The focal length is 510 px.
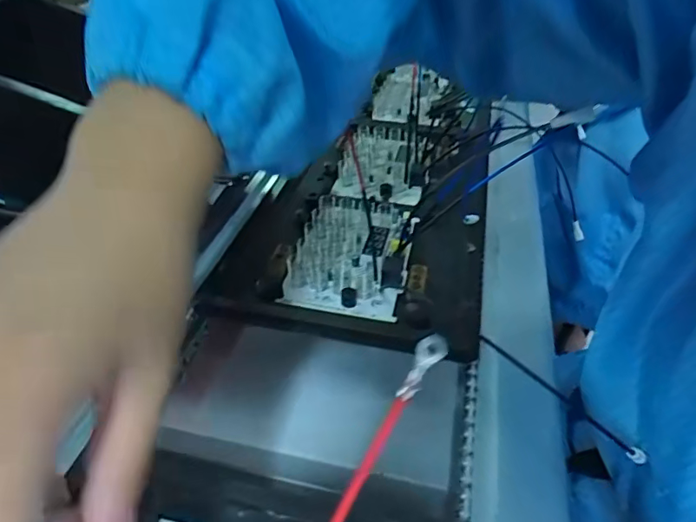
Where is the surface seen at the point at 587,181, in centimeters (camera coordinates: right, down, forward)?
(34.6, -11.4, 72.9)

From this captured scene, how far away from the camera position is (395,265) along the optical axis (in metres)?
0.39

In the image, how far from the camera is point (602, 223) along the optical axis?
0.75 meters

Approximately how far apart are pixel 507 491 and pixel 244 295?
0.695 feet

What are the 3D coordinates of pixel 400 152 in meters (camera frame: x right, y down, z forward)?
(0.056, -0.116, 0.537)

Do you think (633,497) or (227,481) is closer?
(633,497)

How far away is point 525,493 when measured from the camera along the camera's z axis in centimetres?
25.5

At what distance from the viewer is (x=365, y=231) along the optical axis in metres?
0.43

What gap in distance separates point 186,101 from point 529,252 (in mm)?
317

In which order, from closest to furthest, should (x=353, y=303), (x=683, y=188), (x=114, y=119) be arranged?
(x=114, y=119) → (x=683, y=188) → (x=353, y=303)

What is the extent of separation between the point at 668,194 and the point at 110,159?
0.21 metres

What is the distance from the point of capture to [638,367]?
278mm

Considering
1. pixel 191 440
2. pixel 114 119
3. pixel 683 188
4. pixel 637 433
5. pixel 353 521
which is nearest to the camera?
pixel 114 119

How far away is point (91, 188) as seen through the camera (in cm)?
17.2

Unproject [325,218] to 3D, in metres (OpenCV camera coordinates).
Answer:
(-0.019, -0.037, 0.441)

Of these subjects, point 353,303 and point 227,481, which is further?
point 227,481

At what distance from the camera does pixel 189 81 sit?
0.547ft

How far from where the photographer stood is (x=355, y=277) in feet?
1.28

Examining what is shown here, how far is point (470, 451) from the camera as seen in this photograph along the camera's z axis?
28.4cm

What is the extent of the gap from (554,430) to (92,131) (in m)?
0.26

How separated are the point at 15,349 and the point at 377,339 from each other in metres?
0.24

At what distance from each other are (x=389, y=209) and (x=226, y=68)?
0.944 ft

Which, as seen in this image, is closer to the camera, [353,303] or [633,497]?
[633,497]
